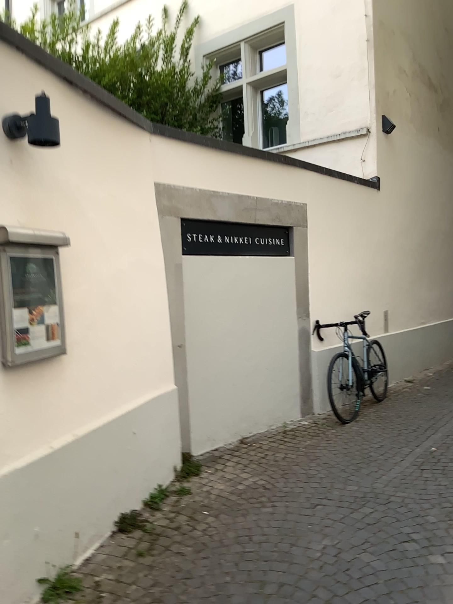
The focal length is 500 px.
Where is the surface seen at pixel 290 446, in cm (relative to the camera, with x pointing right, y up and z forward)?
(52, -120, 416)

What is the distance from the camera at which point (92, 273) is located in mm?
2805

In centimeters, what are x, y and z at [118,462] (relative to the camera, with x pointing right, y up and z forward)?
(-63, -94, 291)

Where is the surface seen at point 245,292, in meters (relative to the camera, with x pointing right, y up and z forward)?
(0.16, 0.07, 4.45)

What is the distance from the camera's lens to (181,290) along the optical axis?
3.89 m

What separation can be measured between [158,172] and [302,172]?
1820mm

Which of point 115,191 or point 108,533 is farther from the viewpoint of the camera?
point 115,191

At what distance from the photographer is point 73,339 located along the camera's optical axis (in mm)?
2584

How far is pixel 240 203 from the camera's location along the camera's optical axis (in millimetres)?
4359

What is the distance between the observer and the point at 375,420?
488 centimetres

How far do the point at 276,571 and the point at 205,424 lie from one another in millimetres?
1712

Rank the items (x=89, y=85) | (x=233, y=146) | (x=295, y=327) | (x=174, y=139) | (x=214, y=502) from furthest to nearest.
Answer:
(x=295, y=327)
(x=233, y=146)
(x=174, y=139)
(x=214, y=502)
(x=89, y=85)

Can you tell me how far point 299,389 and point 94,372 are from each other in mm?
2666

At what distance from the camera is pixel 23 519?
2176mm

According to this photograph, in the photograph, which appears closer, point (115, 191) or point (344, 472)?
point (115, 191)

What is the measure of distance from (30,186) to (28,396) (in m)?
0.96

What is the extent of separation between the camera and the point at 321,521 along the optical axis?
114 inches

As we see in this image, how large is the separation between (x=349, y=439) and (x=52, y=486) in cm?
274

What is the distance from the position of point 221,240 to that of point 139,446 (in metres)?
1.94

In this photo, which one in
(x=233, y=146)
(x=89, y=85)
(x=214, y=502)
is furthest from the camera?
(x=233, y=146)

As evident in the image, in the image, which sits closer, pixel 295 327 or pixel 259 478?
pixel 259 478

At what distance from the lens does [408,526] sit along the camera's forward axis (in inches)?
111

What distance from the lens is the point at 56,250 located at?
7.88 ft
